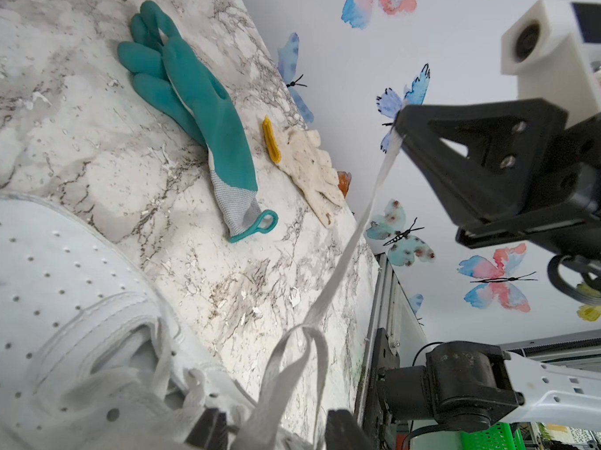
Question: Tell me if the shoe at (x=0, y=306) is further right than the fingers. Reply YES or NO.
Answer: NO

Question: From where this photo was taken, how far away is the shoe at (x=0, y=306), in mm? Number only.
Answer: 100

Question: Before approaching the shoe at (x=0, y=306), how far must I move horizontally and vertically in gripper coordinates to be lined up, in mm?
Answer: 94 left, 28 up

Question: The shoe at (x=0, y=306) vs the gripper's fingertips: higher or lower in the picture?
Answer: higher

